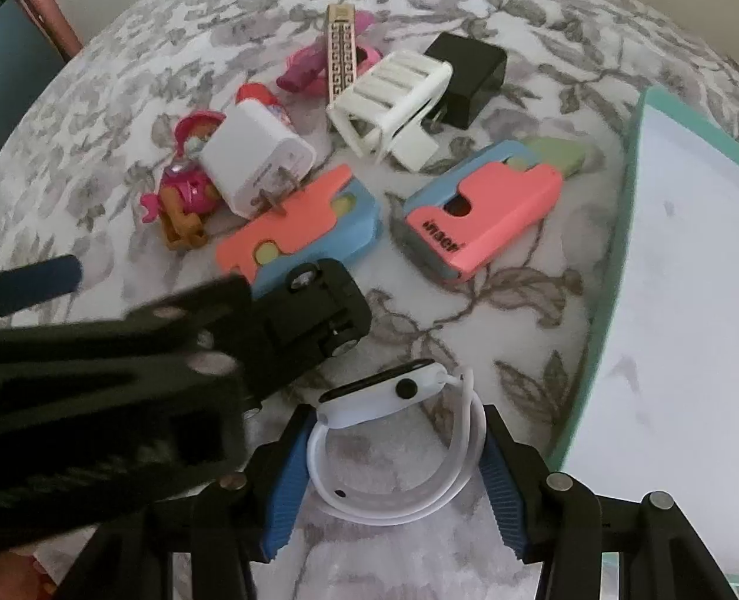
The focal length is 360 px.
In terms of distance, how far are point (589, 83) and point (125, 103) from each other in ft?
1.252

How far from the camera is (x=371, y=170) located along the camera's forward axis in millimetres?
169

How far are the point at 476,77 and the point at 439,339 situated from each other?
130 millimetres

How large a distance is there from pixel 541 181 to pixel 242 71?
0.736 ft

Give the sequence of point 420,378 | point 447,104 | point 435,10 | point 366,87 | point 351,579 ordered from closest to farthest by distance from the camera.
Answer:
point 420,378 < point 351,579 < point 366,87 < point 447,104 < point 435,10

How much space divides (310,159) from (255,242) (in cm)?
4.3

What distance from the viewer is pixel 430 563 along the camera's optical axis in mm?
109

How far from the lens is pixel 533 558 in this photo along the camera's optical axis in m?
0.055

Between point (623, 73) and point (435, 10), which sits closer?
point (623, 73)

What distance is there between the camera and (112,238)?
186 mm

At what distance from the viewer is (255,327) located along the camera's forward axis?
123 mm

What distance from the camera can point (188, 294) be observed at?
84mm

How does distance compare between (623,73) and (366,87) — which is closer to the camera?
(366,87)

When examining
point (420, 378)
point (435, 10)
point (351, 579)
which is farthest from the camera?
point (435, 10)

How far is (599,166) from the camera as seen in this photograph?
0.497ft

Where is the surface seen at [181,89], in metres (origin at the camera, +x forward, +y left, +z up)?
(0.229, 0.155, 0.172)

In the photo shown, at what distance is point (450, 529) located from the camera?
11.3 cm

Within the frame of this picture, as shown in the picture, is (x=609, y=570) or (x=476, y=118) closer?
(x=609, y=570)

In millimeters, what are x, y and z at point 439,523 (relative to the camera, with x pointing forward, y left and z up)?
(114, -25, -83)

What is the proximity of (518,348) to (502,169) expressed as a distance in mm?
74

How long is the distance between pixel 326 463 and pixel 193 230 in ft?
0.388

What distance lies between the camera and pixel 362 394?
0.091 meters

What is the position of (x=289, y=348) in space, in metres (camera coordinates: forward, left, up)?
(0.121, 0.027, -0.016)
